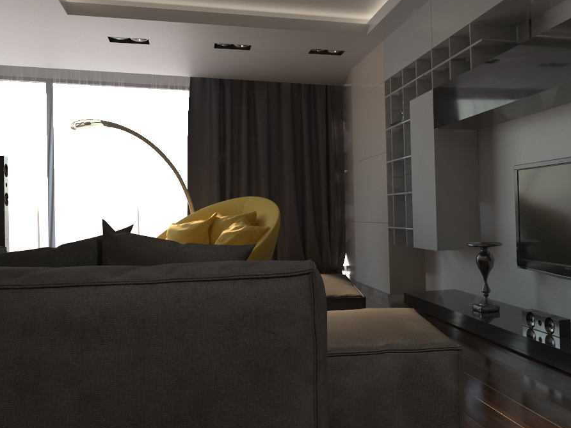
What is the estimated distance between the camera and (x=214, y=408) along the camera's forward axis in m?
1.45

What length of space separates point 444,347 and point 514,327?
66.5 inches

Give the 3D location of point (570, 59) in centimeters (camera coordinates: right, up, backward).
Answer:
(144, 78, -267)

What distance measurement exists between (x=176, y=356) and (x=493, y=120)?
3188 millimetres

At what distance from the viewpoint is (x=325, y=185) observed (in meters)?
7.52

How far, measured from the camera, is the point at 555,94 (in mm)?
2988

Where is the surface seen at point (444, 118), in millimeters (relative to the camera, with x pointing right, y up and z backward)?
(1198, 721, -4129)

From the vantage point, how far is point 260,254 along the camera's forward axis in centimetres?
497

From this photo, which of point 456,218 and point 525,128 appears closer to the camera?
point 525,128

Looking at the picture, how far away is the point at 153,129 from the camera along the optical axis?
7311mm

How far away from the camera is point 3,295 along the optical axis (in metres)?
1.50

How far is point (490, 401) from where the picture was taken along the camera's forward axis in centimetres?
233

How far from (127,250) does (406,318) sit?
3.42ft

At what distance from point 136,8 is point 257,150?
8.94ft

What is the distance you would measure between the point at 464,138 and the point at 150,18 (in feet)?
9.37

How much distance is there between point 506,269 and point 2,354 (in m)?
3.44

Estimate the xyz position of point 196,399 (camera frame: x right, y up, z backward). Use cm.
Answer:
(-22, -46, -145)

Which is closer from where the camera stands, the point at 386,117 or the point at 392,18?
the point at 392,18

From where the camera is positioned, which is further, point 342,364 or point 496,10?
point 496,10

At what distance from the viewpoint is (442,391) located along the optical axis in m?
1.77

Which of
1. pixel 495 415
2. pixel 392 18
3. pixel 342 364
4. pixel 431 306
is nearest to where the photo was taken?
pixel 342 364

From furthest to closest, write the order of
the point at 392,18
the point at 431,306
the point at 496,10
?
the point at 392,18, the point at 431,306, the point at 496,10

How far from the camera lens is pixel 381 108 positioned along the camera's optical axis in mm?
5538
